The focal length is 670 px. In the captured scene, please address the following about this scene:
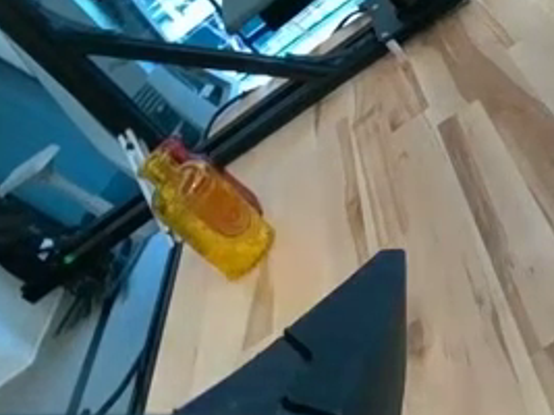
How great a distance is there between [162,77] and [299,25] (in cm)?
104.9

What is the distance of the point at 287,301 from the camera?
560mm

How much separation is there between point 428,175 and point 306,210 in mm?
144

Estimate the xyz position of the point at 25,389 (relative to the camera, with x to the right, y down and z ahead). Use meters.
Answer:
(-1.053, 0.778, 3.263)

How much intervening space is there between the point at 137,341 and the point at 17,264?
27.9cm

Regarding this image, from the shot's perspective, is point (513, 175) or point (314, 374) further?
point (513, 175)

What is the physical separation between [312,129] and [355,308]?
2.292 ft

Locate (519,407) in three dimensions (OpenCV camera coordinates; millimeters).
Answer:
(124, 103, 334)

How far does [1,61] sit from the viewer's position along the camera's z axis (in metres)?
3.703

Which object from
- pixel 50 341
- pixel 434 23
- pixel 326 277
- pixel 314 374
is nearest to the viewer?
pixel 314 374

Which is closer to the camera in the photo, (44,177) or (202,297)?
(202,297)

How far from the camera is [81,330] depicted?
3301 millimetres

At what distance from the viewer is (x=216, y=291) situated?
654 millimetres

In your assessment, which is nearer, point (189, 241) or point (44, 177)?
point (189, 241)

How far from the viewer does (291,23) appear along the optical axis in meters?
1.157

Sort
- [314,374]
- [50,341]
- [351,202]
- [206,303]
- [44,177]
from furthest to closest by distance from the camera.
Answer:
1. [50,341]
2. [44,177]
3. [206,303]
4. [351,202]
5. [314,374]

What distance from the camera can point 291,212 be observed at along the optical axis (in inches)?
26.10

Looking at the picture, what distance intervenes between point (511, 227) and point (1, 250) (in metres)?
0.722

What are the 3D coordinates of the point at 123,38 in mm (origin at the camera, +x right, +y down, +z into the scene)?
(-166, -190, 790)

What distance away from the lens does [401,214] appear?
52.9cm

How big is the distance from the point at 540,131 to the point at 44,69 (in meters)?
0.564

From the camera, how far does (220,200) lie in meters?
0.630

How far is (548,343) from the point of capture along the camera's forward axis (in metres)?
0.345
